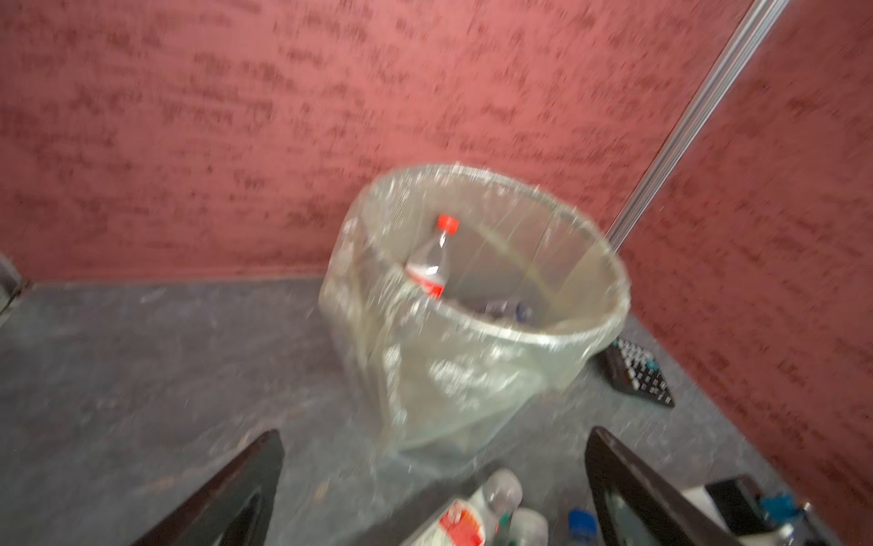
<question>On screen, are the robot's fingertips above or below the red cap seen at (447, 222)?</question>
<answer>The robot's fingertips appear below the red cap seen at (447, 222) in the shot.</answer>
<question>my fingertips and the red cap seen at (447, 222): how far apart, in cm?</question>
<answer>The gap is 33.8 centimetres.</answer>
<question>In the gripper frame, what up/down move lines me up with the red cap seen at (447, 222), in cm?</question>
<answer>Shift 4.3 centimetres down.</answer>
